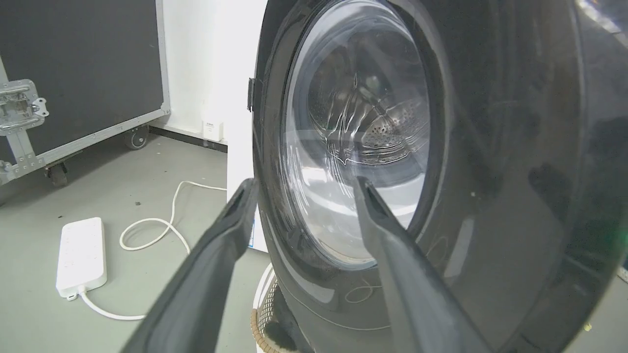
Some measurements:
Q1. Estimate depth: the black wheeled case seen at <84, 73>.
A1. Around 737 mm.

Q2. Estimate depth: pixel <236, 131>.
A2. Around 523 mm.

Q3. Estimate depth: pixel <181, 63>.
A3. Around 1067 mm.

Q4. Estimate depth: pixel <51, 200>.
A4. Around 760 mm.

